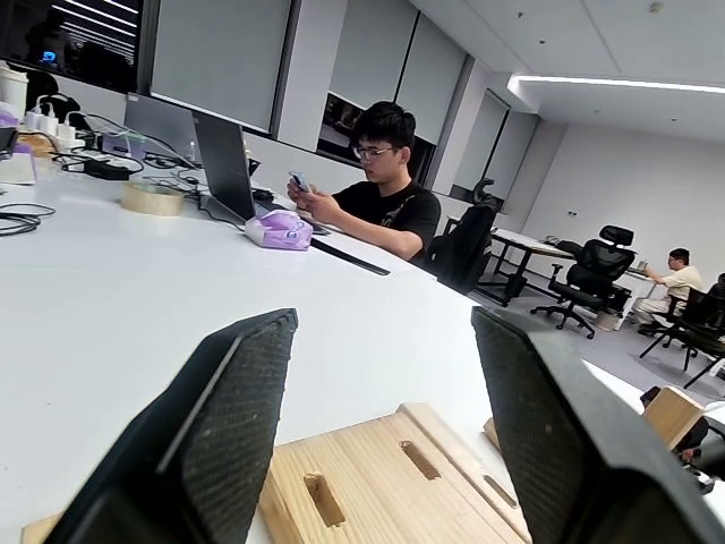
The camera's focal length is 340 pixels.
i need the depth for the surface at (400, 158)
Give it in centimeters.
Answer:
122.3 cm
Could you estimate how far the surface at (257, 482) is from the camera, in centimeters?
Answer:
7.7 cm
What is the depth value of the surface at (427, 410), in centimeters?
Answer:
33.8 cm
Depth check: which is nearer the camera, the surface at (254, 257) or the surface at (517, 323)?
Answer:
The surface at (517, 323)
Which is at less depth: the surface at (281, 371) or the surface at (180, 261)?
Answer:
The surface at (281, 371)
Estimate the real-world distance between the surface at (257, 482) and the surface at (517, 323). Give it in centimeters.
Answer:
6.8 cm
